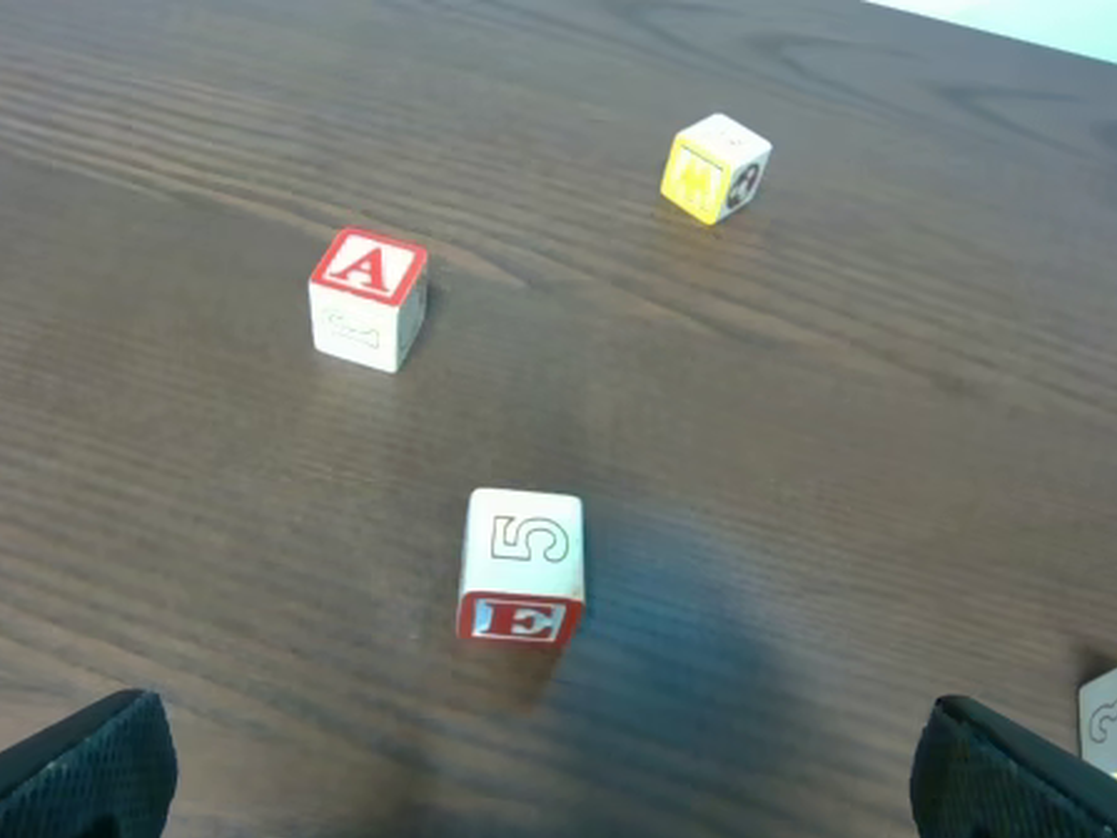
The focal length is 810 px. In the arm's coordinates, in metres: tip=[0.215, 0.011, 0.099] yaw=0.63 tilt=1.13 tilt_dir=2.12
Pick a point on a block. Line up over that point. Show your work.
Block: pixel (522, 577)
Where the gripper would land: below the picture
Offset right in the picture: about 0.010 m
Offset up in the picture: about 0.066 m
Picture right, in the arm's axes = (cos(yaw), sin(yaw)) = (cos(0.63), sin(0.63)) = (0.808, 0.589)
Picture up, in the arm's axes = (-sin(yaw), cos(yaw)) = (-0.589, 0.808)
Move = offset right * picture right + offset up * picture up = 0.010 * (0.808, 0.589) + 0.066 * (-0.589, 0.808) = (-0.031, 0.059) m
New position = tip + move = (0.215, 0.011) + (-0.031, 0.059) = (0.184, 0.070) m
Length of the move = sqrt((-0.031)^2 + 0.059^2) = 0.067 m
Lined up already (within 0.02 m)? 0.067 >= 0.02, so no
